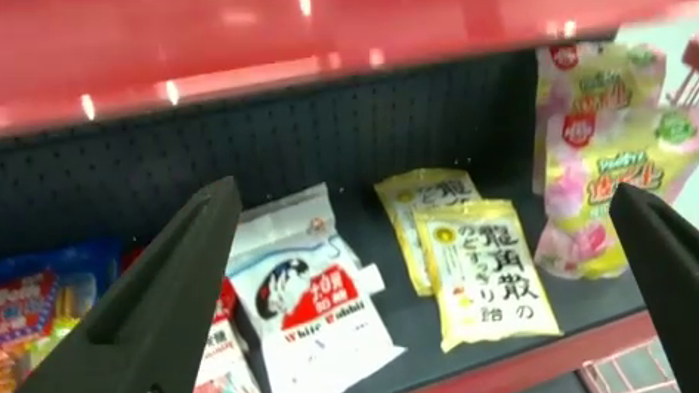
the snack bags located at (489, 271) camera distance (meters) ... 0.553
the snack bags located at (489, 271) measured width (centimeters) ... 12.5
